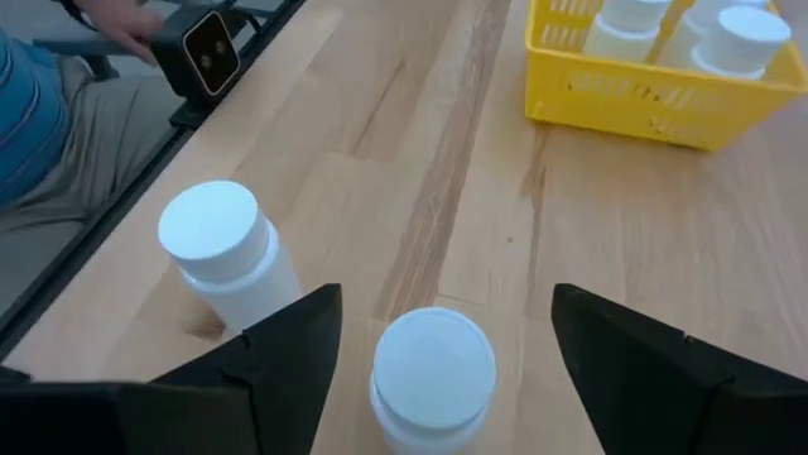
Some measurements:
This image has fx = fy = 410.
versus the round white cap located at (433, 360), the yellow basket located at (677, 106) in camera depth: farther
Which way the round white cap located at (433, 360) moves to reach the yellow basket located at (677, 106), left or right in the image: right.
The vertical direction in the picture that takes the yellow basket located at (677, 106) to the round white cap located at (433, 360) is down.
